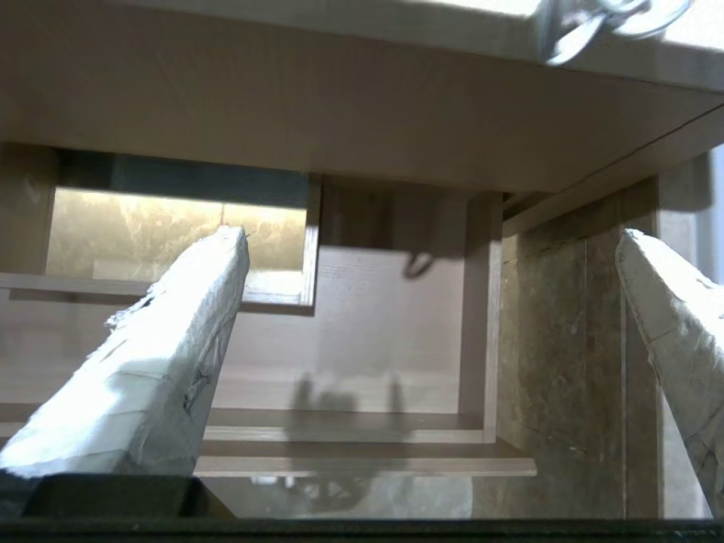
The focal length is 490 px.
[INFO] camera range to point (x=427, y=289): 28.3 inches
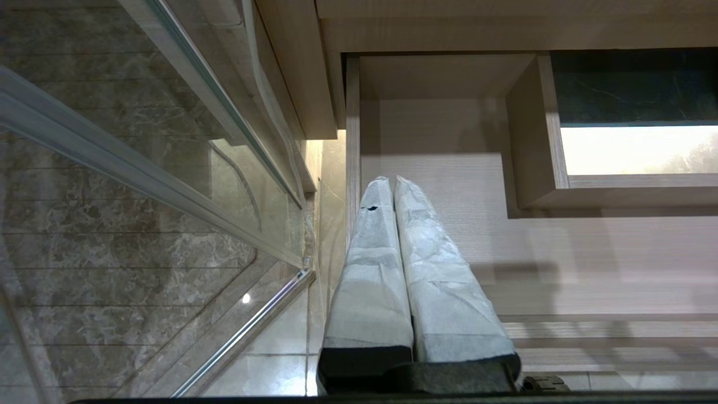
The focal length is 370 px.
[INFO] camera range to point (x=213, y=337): 22.9 inches
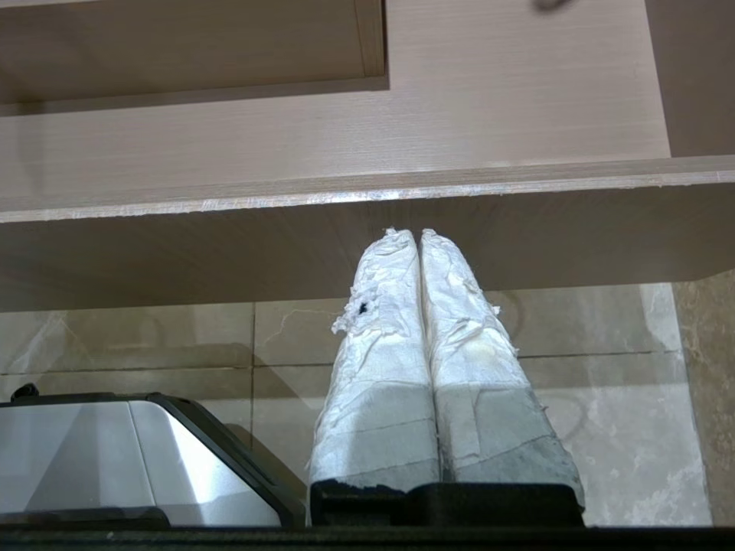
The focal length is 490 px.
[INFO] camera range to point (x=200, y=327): 28.4 inches
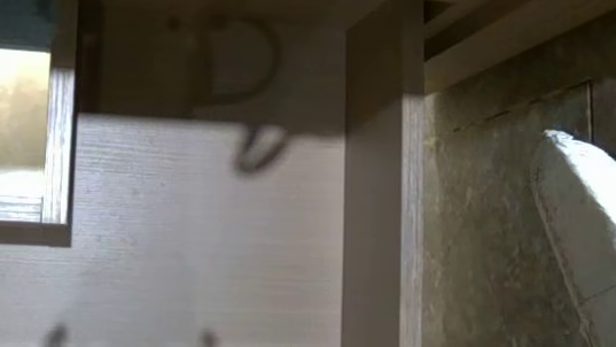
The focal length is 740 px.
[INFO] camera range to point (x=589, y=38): 20.4 inches
